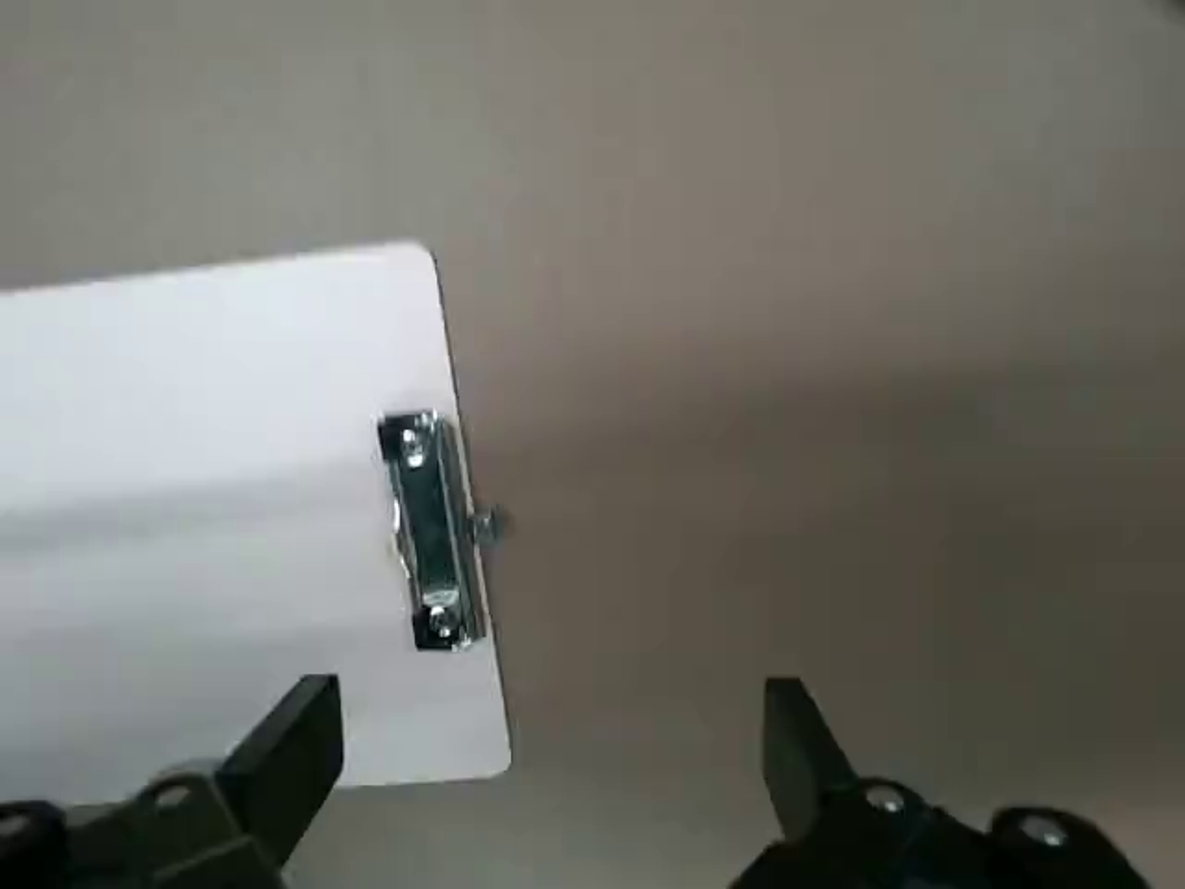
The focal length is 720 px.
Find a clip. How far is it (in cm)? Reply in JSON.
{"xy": [430, 530], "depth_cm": 27.6}
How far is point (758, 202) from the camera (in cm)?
25.4
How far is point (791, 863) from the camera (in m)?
0.076
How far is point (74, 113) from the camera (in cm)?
25.4
